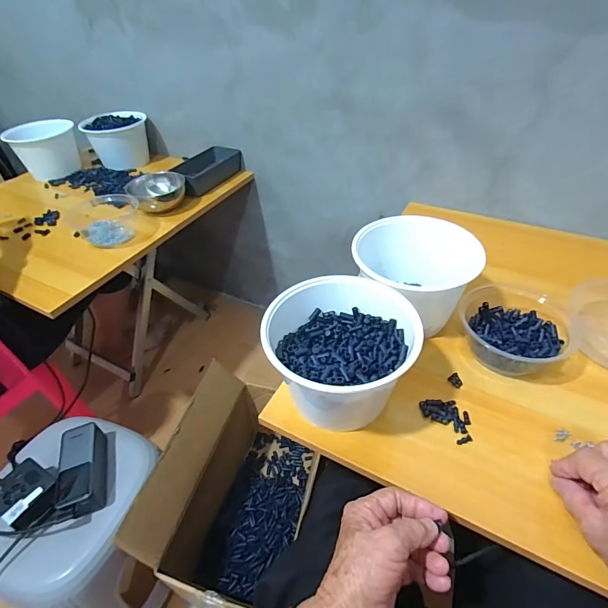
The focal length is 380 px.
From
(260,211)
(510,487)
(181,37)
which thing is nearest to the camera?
(510,487)

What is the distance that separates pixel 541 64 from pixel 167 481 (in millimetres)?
902

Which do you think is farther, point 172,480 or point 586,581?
point 172,480

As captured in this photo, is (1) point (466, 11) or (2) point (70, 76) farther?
(2) point (70, 76)

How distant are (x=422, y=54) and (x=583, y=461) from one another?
0.672 m

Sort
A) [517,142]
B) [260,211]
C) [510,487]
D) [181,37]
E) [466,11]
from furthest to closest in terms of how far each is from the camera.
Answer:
1. [260,211]
2. [181,37]
3. [517,142]
4. [466,11]
5. [510,487]

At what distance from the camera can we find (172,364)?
116.9cm

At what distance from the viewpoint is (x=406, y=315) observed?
1.429 ft

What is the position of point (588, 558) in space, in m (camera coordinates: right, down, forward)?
(0.253, 0.227, 0.342)

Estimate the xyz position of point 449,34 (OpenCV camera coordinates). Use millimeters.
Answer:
(242, -448, 639)

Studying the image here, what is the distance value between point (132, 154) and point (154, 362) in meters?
0.587

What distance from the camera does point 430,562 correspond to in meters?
0.338

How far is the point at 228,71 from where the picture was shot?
86.5 centimetres

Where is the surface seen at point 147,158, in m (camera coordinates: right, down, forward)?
(-0.435, -0.404, 1.069)

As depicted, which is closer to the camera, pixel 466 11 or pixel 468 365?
pixel 468 365

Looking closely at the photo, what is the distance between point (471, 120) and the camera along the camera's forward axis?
700mm

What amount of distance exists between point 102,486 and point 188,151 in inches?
34.24

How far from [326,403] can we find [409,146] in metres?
0.610

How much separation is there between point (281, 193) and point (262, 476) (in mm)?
689

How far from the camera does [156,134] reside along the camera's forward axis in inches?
43.61

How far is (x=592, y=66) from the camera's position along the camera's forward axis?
1.868ft

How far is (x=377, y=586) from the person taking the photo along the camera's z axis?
29.4 centimetres

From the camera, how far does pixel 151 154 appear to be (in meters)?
1.127
